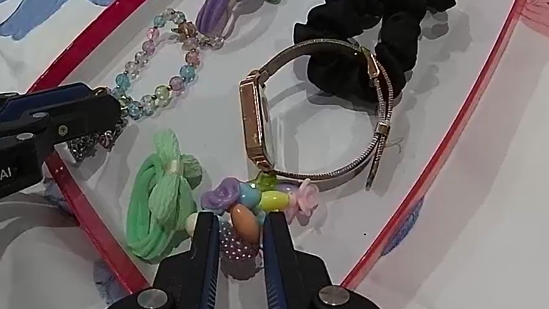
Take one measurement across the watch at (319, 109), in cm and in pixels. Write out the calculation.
True size ≈ 5.8 cm
Edges: (240, 100), (390, 118)
Apparent size = √((390 - 240)² + (118 - 100)²) = 151 px
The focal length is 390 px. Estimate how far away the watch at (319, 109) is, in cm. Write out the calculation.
Distance = focal length · true size / apparent size = 390 · 5.8 / 151 = 15.0 cm
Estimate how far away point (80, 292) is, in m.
0.126
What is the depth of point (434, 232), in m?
0.121
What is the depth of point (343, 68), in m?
0.155
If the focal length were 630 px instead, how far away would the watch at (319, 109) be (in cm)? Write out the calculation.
Distance = focal length · true size / apparent size = 630 · 5.8 / 151 = 24.2 cm
